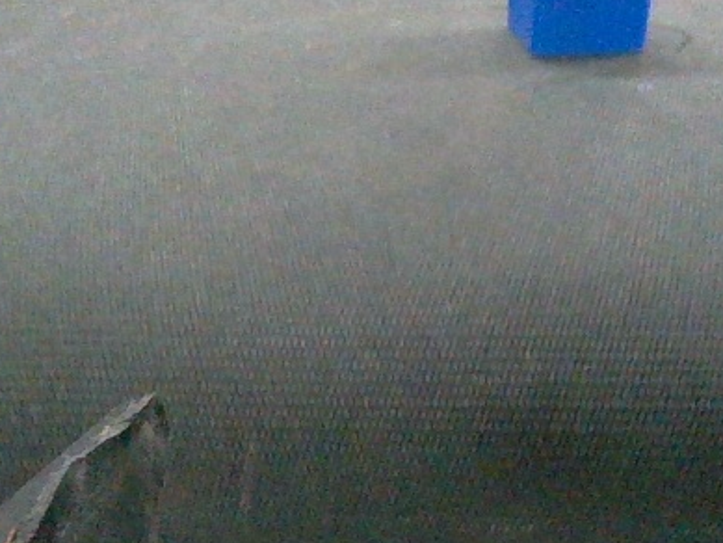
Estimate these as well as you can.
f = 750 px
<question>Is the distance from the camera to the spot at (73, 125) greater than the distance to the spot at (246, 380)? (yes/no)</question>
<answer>yes</answer>
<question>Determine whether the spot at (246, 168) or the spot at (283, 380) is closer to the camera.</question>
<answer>the spot at (283, 380)</answer>
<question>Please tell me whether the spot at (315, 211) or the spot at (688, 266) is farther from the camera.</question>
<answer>the spot at (315, 211)</answer>
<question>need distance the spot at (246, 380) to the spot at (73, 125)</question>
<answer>about 137 mm</answer>
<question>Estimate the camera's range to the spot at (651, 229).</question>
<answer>about 184 mm</answer>
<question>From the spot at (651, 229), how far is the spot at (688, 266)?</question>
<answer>about 16 mm</answer>
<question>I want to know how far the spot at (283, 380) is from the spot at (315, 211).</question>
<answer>about 54 mm</answer>
